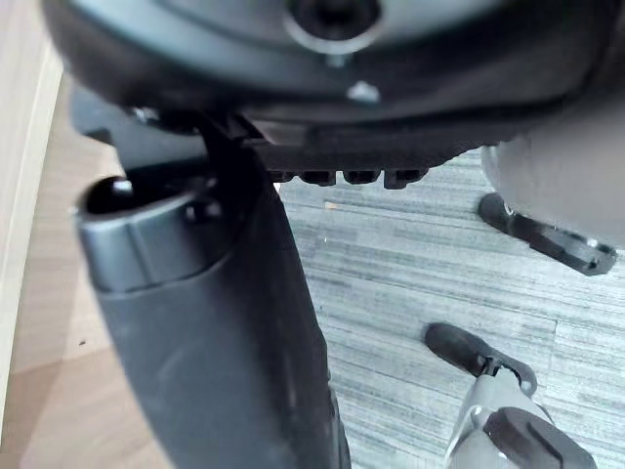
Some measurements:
Prompt: The spot at pixel (297,399) is how far from the camera? Measure in centimeters.
Response: Maybe 6.6 cm.

Prompt: What is the depth value of the spot at pixel (434,135)? Measure in centimeters.
Response: 6.1 cm, roughly.

Prompt: Is the spot at pixel (470,357) out past 100 cm from the camera? True or false?
Response: False

Prompt: which of the spot at pixel (577,224) and the spot at pixel (457,77) does the camera see from farther away
Response: It would be the spot at pixel (577,224).

Prompt: I want to know how far the spot at pixel (442,260) is from the camera. Measure in centimeters.
Response: Maybe 55.8 cm.

Prompt: Tell me how far into the scene the spot at pixel (575,331) sits, measured from the camera. Measure in centimeters.
Response: Somewhere near 48.3 cm.

